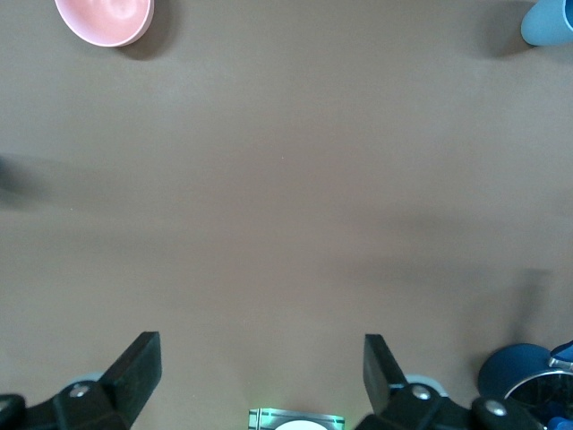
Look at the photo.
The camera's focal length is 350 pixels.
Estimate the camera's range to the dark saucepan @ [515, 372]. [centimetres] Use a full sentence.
The dark saucepan @ [515, 372] lies at roughly 59.0 cm from the camera.
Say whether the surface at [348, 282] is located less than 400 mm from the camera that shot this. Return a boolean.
false
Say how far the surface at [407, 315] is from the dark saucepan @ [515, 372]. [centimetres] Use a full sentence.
A straight line from the surface at [407, 315] to the dark saucepan @ [515, 372] would be 19.6 cm long.
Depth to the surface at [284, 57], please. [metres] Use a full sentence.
From the lens, the surface at [284, 57] is about 0.531 m away.
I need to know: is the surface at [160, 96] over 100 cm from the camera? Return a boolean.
false
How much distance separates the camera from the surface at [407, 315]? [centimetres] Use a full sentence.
The depth of the surface at [407, 315] is 63.6 cm.
